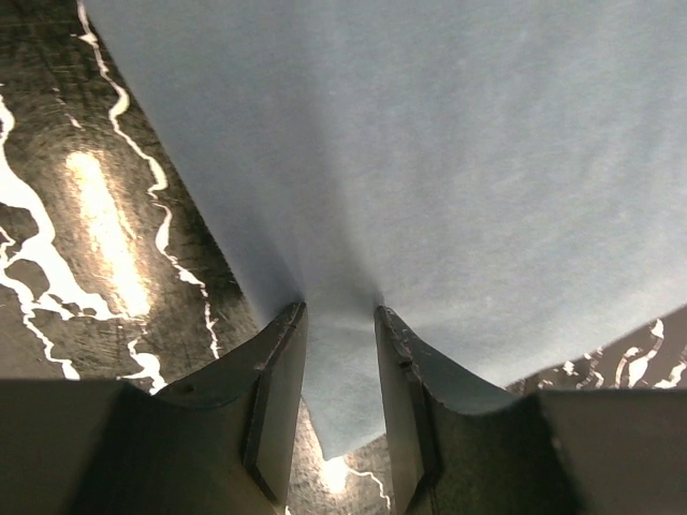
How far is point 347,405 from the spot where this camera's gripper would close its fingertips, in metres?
0.044

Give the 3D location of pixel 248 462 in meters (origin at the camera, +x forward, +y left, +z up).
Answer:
(0.058, 0.014, -0.028)

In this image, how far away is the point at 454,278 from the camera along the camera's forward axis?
15.3cm

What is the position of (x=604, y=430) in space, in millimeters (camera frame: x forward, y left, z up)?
(32, -20, -13)

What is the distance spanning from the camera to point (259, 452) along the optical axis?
6.6 cm

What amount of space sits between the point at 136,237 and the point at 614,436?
0.447 feet

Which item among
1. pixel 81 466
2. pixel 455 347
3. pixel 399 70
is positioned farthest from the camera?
pixel 455 347

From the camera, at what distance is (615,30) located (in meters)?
0.128

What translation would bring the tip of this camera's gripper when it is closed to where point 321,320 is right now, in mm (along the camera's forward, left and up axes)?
(3, 7, -2)

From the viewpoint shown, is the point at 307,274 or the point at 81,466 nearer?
the point at 81,466

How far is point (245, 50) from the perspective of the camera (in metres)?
0.109

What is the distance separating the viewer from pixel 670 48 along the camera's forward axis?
0.135 meters

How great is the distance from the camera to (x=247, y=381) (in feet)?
0.257

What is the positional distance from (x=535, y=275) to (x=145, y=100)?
0.145 metres

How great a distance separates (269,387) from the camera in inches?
2.96

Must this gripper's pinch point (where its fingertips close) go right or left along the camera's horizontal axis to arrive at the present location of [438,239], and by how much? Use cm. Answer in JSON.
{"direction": "right", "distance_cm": 3.4}

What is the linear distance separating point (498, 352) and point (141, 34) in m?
0.165

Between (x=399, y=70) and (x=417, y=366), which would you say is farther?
(x=399, y=70)

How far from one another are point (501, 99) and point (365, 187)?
50 mm

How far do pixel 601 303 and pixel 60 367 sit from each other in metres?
0.210

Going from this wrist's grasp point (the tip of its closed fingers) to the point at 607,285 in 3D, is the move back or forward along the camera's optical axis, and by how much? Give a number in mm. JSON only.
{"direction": "forward", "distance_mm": 21}

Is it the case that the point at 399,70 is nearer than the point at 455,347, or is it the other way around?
the point at 399,70

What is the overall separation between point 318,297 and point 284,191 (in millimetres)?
41

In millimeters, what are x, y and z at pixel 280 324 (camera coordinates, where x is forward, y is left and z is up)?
(118, 18, -18)

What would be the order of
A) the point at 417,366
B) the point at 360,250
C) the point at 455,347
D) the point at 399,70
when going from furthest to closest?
the point at 455,347, the point at 360,250, the point at 399,70, the point at 417,366

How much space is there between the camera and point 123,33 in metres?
0.107

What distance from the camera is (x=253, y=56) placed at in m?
0.110
